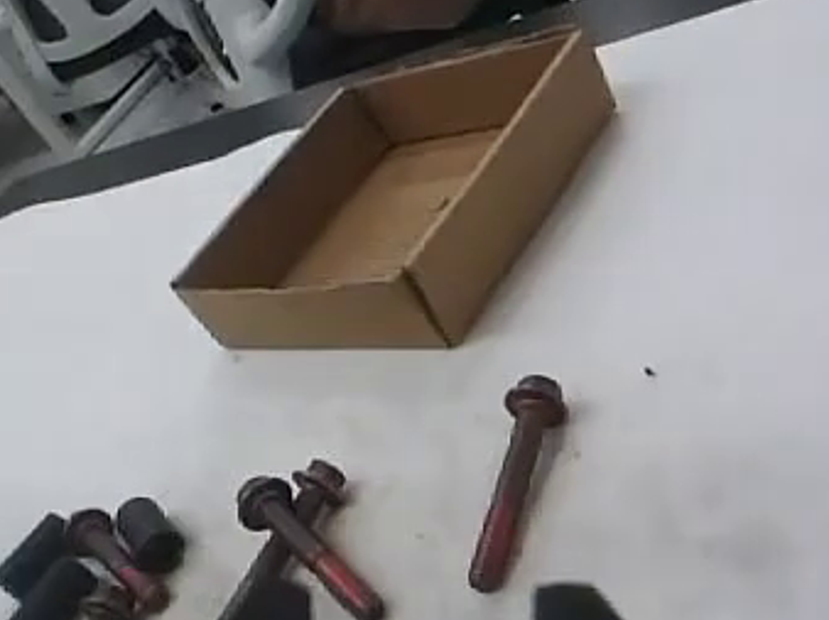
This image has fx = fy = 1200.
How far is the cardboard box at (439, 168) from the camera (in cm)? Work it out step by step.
Physical size ≈ 18.5 cm
Opposite edges: (285, 348), (562, 25)
Size in pixels = sqrt((562 - 285)^2 + (348 - 25)^2) = 426 px
Depth = focal length * physical size / size in pixels = 1200 * 18.5 / 426 = 52.1 cm
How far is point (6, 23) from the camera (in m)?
3.219
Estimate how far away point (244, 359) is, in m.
0.539
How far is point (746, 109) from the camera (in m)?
0.473
